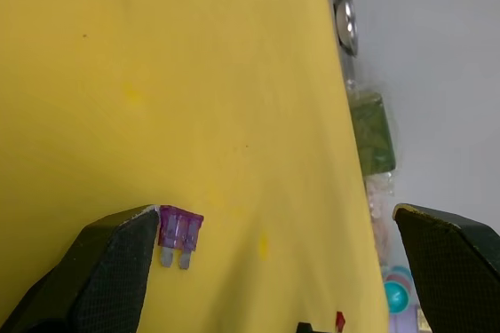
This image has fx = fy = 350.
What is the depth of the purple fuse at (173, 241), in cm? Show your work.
True size ≈ 1.9 cm
Endpoints: (167, 266), (182, 210)
Apparent size = sqrt((182 - 167)^2 + (266 - 210)^2) = 58 px
Distance = focal length * true size / apparent size = 350 * 1.9 / 58 = 11.5 cm
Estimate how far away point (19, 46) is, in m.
0.08
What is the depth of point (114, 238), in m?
0.07
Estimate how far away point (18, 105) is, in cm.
7.4
